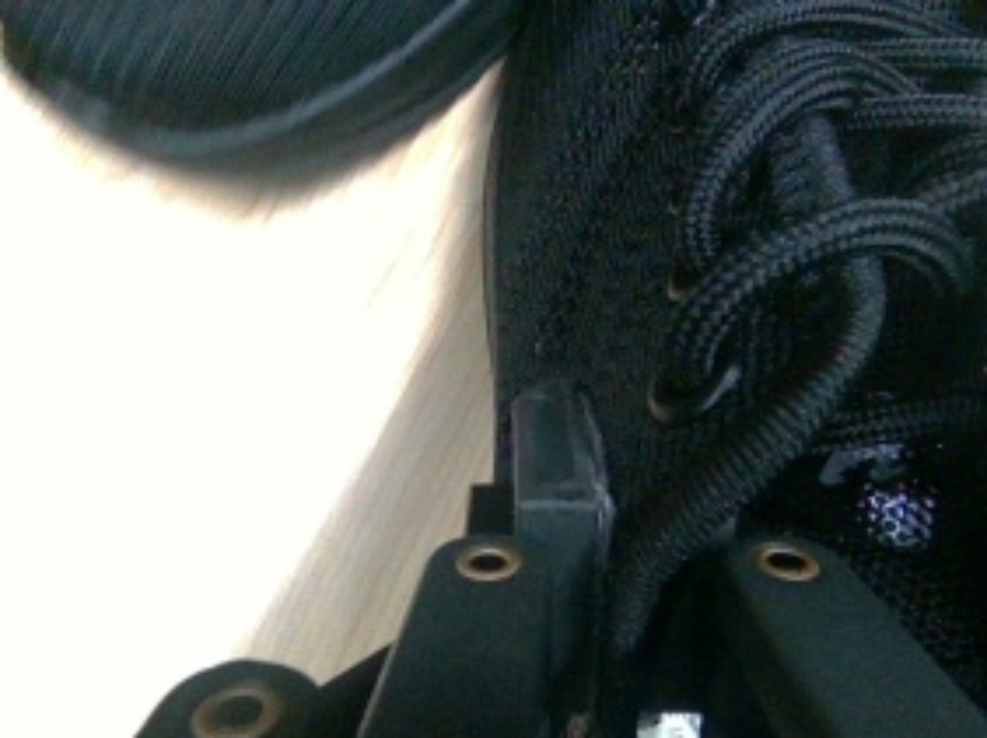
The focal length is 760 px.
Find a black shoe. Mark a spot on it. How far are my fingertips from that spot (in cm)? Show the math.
Where the fingertips would meet: pixel (586, 470), depth ≈ 11.4 cm
Black shoe: pixel (204, 78), depth ≈ 13.6 cm
Forward = object depth − fingertip depth = 13.6 − 11.4 = 2.2 cm
Right of the fingertips ≈ -6.7 cm
Down from the fingertips ≈ -6.9 cm
Straight-line distance = √(forward² + right² + down²) = √(2.2² + (-6.7)² + (-6.9)²) = 9.9 cm
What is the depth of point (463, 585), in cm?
7.1
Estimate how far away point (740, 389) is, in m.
0.09
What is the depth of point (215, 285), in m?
0.18
